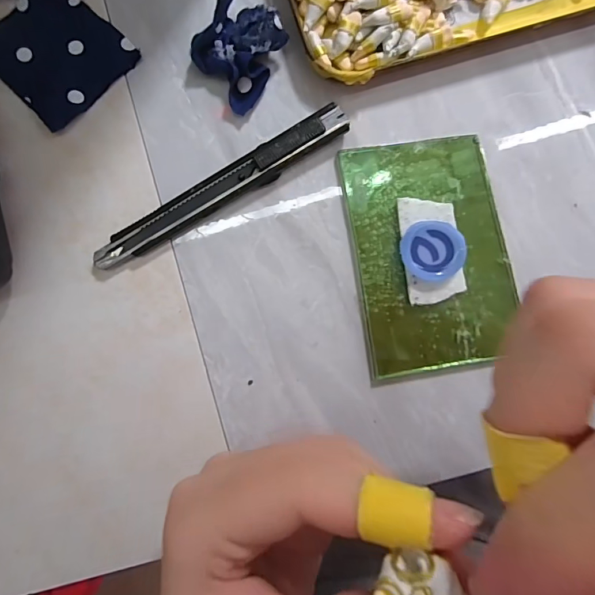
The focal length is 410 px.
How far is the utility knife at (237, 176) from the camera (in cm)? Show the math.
Edges: (94, 268), (345, 114)
Real size across the view ≈ 13.9 cm
Size in pixels = √((345 − 94)² + (268 − 114)²) = 294 px
Depth = focal length × real size ÷ size in pixels = 410 × 13.9 ÷ 294 = 19.4 cm
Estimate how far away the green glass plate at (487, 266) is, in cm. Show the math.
Edges: (412, 141), (449, 369)
Real size across the view ≈ 10.5 cm
Size in pixels = √((449 − 412)² + (369 − 141)²) = 231 px
Depth = focal length × real size ÷ size in pixels = 410 × 10.5 ÷ 231 = 18.6 cm
